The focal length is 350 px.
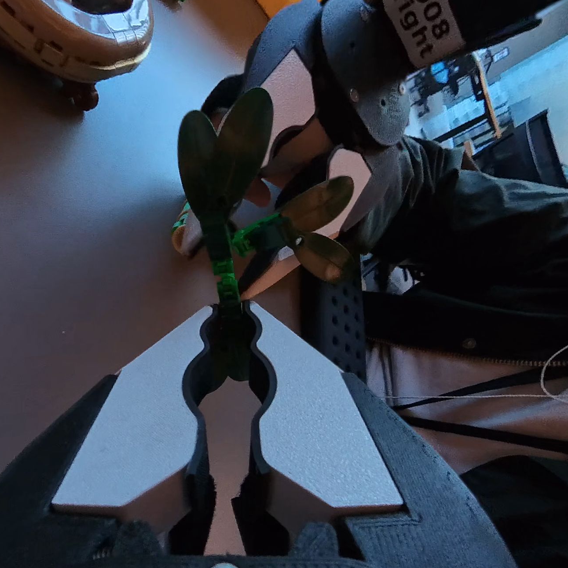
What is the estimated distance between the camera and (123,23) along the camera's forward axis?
0.619 ft

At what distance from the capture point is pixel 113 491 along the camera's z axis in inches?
2.25

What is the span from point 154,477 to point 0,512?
0.027 metres

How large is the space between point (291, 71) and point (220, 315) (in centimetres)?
11.4

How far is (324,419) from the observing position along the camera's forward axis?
0.080 meters

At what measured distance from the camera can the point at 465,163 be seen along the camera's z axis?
481 mm

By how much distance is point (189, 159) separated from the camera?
0.388ft

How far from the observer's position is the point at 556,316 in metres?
0.389

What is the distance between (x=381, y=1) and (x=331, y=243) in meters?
0.135

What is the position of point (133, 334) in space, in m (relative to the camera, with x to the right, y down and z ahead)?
(-0.089, 0.031, 0.193)

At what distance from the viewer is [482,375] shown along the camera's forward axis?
1.343 feet

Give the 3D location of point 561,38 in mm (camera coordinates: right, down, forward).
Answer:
(3496, -3043, 5768)

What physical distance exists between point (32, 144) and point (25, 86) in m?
0.034

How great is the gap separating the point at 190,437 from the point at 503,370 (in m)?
0.422

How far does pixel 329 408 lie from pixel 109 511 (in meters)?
0.052

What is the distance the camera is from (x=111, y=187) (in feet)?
0.700

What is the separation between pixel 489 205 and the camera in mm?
448

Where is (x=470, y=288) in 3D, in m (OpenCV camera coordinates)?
(0.212, 0.014, 0.455)
